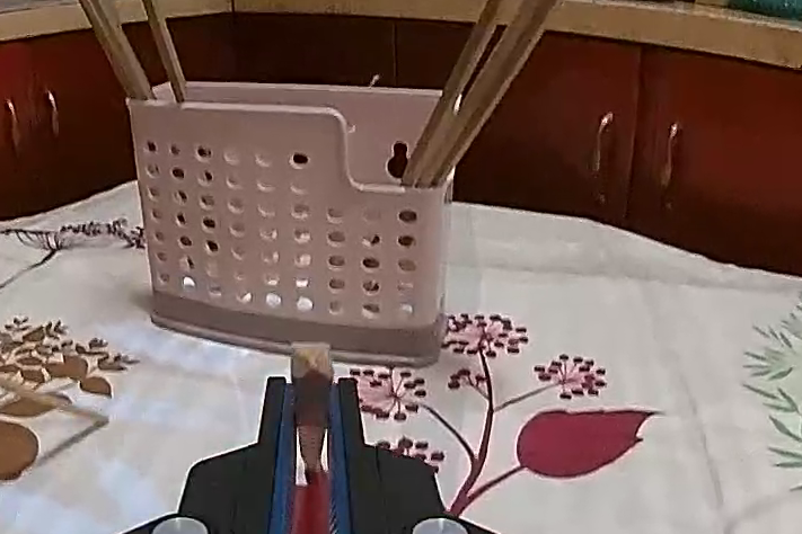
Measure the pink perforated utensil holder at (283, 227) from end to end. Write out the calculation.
Physical span ≈ 15.9 cm
Endpoints: (280, 350), (291, 84)
Span in the image = √((291 − 280)² + (350 − 84)²) = 266 px
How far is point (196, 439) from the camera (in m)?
0.330
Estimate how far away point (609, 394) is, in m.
0.348
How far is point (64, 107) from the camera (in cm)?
98.4
